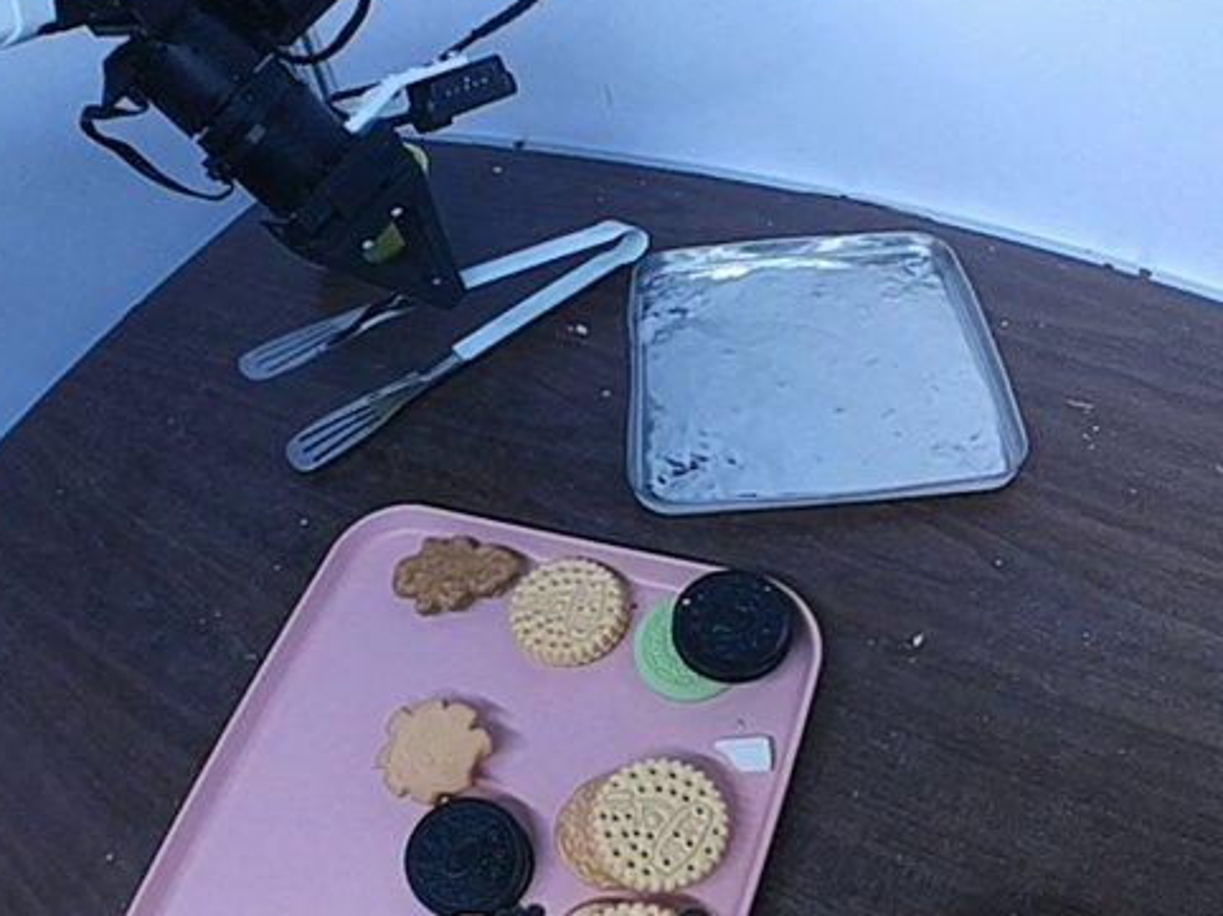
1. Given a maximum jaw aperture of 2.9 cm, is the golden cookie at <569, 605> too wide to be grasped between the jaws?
yes
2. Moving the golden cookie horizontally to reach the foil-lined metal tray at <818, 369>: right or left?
right
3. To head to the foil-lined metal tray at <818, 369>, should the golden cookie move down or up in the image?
up
